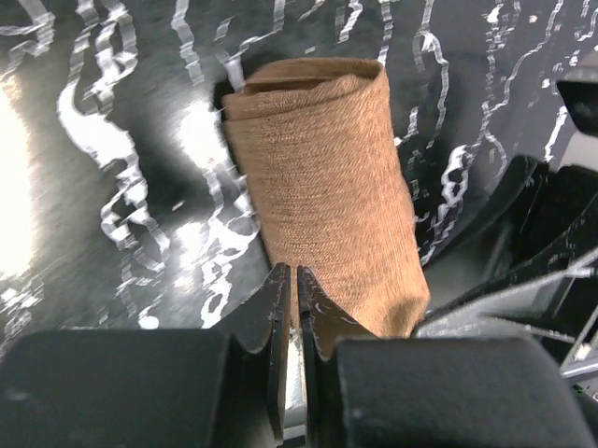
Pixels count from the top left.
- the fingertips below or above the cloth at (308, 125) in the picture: Below.
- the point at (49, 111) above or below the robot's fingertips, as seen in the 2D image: Above.
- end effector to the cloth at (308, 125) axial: 51 millimeters.
